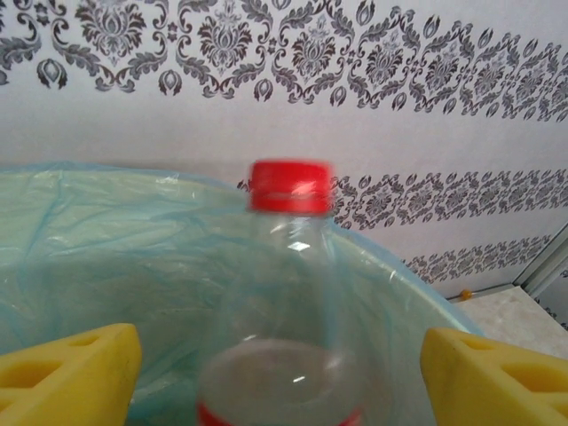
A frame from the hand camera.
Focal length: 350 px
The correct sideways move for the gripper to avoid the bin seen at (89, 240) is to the right.
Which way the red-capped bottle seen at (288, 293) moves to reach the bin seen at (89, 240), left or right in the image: left.
